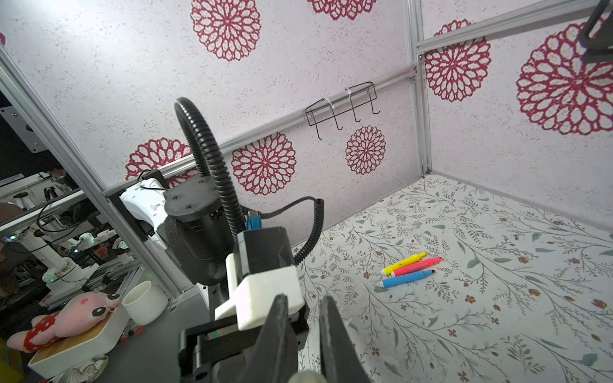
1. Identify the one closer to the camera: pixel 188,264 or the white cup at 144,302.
Pretty sure it's pixel 188,264.
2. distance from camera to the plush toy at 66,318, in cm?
Estimated at 54.5cm.
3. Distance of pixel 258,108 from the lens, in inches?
It's roughly 25.0in from the lens.
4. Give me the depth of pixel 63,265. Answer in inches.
The camera is 36.0in from pixel 63,265.
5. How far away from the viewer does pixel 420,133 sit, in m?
0.832m or so.
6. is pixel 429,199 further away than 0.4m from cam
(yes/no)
Yes
